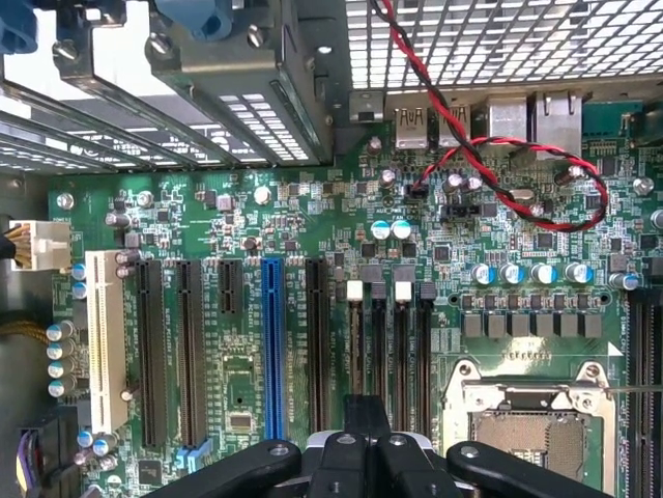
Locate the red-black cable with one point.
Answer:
(497,145)

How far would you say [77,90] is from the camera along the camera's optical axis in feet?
0.32

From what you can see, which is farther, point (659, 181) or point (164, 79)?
point (659, 181)

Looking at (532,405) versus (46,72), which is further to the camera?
(532,405)

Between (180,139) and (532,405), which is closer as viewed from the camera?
(180,139)

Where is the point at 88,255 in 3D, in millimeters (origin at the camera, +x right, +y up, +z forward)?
(-112, -1, 187)

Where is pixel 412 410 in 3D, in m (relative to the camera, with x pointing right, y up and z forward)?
(0.039, -0.073, 0.191)

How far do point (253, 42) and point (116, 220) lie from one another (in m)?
0.14

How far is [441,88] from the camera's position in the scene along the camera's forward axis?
15.0 cm

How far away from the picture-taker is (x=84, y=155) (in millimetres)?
165

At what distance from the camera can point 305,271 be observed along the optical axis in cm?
19.4

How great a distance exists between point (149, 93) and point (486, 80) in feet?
0.37

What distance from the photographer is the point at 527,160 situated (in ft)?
0.54

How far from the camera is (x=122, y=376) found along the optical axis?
0.655 ft

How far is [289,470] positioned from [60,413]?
16.8 cm

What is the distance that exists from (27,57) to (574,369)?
22.3 cm

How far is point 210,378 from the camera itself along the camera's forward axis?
0.20 metres

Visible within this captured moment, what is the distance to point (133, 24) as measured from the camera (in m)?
0.09
